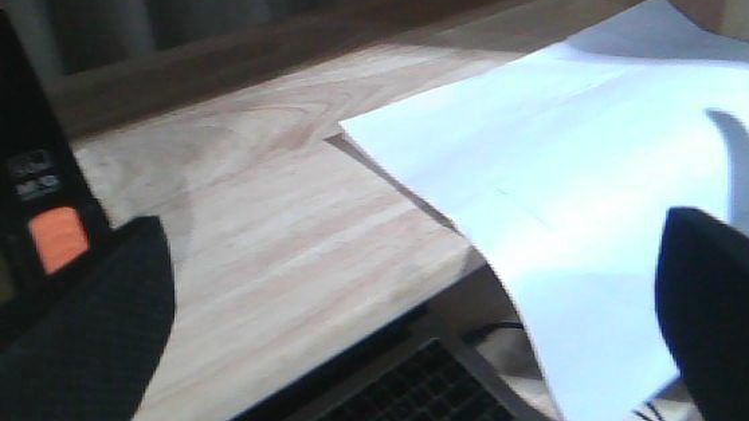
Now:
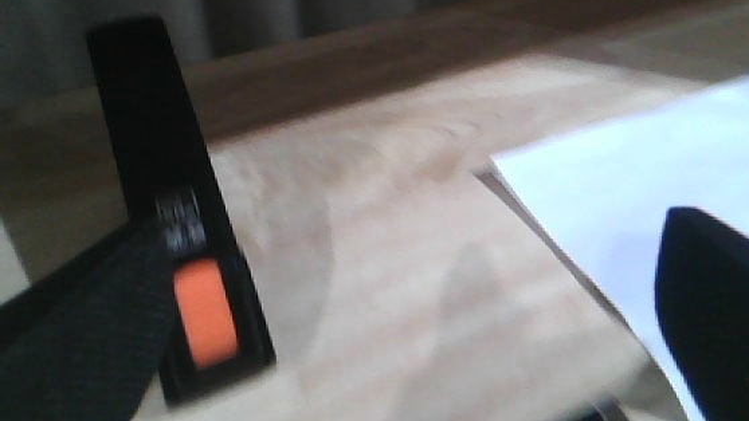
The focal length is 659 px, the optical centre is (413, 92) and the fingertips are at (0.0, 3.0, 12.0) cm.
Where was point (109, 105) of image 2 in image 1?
out of view
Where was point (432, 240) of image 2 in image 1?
[286, 193]
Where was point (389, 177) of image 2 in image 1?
[246, 151]
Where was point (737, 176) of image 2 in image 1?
[546, 116]
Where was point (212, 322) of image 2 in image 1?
[66, 246]
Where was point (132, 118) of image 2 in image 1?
out of view
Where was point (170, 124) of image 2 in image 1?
[18, 100]
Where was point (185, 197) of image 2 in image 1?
[36, 157]
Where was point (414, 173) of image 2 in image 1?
[269, 146]
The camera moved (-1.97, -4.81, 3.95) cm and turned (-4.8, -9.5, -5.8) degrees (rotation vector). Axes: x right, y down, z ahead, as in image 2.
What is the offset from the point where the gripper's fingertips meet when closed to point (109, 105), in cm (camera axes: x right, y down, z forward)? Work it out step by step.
In image 1: out of view, so can't triangulate
Estimated depth ~ 26.1 cm
Right of the camera = (x - centre x) * depth / focal length = (109 - 413) * 26.1 / 659 = -12.0 cm
Down from the camera = (y - centre y) * depth / focal length = (105 - 92) * 26.1 / 659 = 0.5 cm
From the fingertips = (right, down, depth) - fingertips = (-12.0, 0.5, 26.1) - (0.0, 3.0, 12.0) = (-12.0, -2.5, 14.1) cm
Between the fingers? no
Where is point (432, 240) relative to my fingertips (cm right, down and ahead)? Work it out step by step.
In image 1: (286, 193)
Lens distortion: small
Corrected for the turn = (286, 193) rotated by (4.8, 9.5, 5.8) degrees = (391, 128)
Disparity in y = 128 - 240 = -112 px
Pixels from centre = 128 - 92 = 36 px
Depth = (focal length * move down - pixels from centre * move ahead) / disparity = (659 * (-4.81) - 36 * 3.95) / (-112) = (-3169.79 - 142.2) / (-112) = -3311.99 / (-112) = 29.6 cm
Right of the camera = (x - centre x) * depth / focal length = (432 - 413) * 29.6 / 659 = 0.9 cm
Down from the camera = (y - centre y) * depth / focal length = (240 - 92) * 29.6 / 659 = 6.6 cm
From the fingertips = (right, down, depth) - fingertips = (0.9, 6.6, 29.6) - (0.0, 3.0, 12.0) = (0.9, 3.6, 17.6) cm
Between the fingers? no
